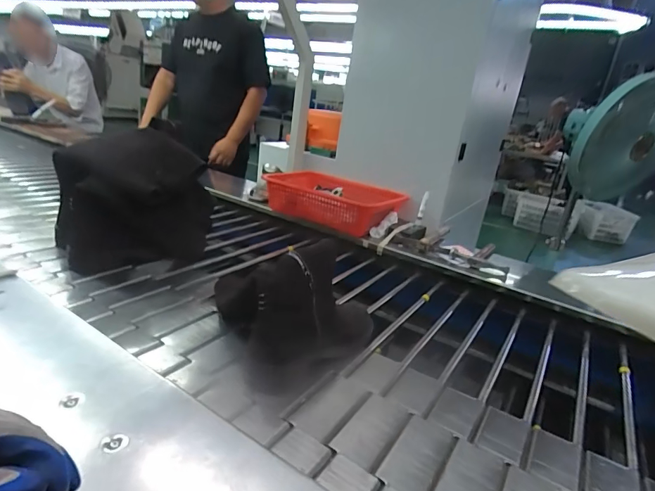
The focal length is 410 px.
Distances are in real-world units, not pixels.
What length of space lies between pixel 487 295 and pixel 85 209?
36.25 inches

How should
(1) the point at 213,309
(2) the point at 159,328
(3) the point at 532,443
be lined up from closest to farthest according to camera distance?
(3) the point at 532,443 → (2) the point at 159,328 → (1) the point at 213,309

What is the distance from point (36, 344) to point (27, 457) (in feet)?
1.276

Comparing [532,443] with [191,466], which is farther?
[532,443]

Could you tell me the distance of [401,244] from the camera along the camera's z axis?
1161 mm

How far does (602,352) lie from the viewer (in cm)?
91.2

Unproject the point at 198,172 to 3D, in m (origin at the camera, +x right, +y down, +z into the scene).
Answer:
(-0.305, -0.172, 0.962)

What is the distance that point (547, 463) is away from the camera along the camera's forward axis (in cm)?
52.4

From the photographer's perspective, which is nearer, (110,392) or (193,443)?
(193,443)

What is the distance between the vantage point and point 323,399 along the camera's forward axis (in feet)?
1.902

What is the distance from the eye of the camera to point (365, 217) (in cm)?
119.2

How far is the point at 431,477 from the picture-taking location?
47.5cm

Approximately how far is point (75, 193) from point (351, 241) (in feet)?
2.259

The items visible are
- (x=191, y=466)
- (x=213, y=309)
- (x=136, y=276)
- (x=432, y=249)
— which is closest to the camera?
(x=191, y=466)

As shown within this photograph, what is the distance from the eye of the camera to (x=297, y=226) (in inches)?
50.61

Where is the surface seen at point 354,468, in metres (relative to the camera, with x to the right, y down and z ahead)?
(0.031, 0.258, 0.471)

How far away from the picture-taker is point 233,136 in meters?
1.969

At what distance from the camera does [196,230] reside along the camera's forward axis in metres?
0.919

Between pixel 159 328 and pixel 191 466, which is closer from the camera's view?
pixel 191 466

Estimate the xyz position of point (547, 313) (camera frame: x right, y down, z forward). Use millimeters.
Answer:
(510, 158, 961)

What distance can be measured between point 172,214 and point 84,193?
0.185m

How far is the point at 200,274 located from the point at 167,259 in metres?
0.095

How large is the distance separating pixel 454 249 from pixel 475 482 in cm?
69.3
